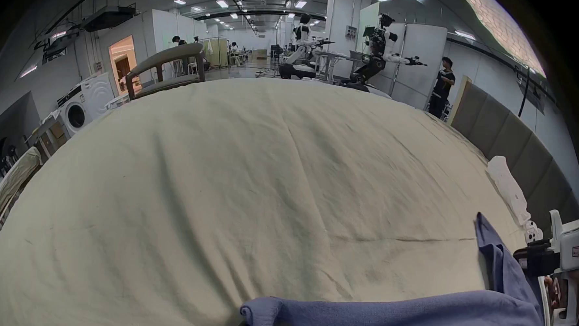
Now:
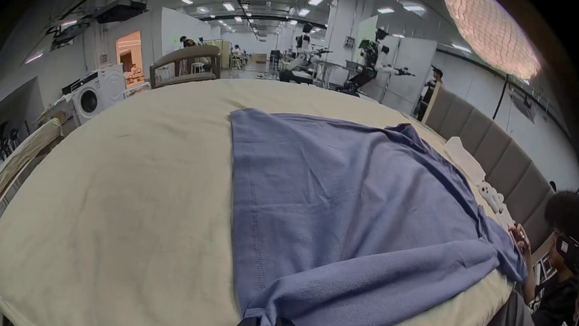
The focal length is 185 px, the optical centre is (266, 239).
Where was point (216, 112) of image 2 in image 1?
[117, 186]
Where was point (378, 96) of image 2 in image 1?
[387, 88]
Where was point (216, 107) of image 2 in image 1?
[130, 161]
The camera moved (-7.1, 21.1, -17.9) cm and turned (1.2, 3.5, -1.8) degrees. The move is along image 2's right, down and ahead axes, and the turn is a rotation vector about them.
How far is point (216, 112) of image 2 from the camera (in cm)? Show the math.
In image 1: (117, 186)
Lens distortion: too large to triangulate
Estimated depth ≈ 33.1 cm
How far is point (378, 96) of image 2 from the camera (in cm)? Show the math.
In image 1: (387, 88)
Lens distortion: too large to triangulate
Estimated depth ≈ 243.9 cm
